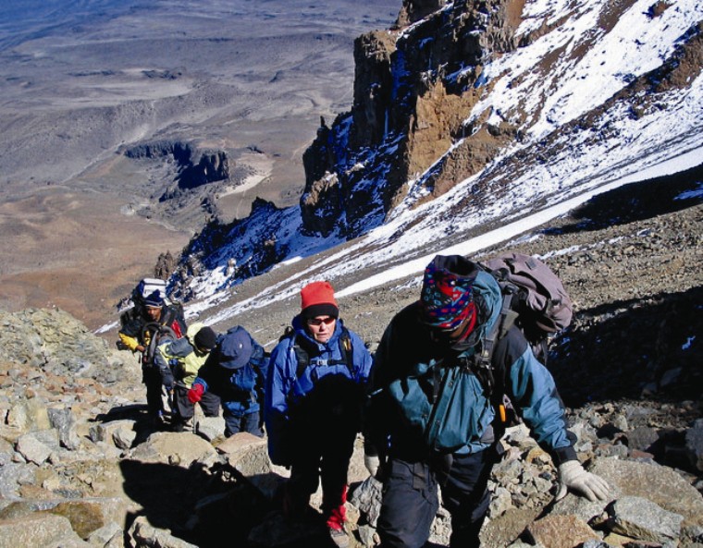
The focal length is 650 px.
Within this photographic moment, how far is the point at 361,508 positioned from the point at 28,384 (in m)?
7.30

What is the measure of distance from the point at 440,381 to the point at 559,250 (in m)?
18.1

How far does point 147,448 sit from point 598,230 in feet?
63.6

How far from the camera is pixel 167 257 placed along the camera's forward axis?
7531cm

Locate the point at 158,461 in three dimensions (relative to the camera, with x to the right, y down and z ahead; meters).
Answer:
(-1.96, 1.91, 6.61)

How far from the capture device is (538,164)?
40.5 metres

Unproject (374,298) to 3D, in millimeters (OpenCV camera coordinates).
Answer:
(907, 1000, 26062)

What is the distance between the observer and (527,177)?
3962cm

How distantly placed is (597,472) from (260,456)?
285 centimetres

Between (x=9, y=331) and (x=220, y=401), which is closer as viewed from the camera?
(x=220, y=401)

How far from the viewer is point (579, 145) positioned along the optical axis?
3938 cm

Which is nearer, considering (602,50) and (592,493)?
(592,493)

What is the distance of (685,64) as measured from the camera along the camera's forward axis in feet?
125

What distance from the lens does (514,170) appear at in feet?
137

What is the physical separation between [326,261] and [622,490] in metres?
39.0

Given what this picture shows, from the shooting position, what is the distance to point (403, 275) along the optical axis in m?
30.6

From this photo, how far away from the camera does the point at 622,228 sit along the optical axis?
19.9 metres

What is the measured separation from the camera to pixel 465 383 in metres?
3.53

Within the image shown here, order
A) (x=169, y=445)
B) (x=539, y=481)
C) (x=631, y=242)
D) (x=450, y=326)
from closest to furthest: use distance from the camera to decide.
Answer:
(x=450, y=326), (x=539, y=481), (x=169, y=445), (x=631, y=242)

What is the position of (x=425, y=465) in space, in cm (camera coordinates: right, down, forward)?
(43, 113, 383)

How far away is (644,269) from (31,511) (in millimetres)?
11603

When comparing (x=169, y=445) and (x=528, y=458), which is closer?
(x=528, y=458)

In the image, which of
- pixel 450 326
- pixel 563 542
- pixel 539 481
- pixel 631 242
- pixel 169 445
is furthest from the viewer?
pixel 631 242
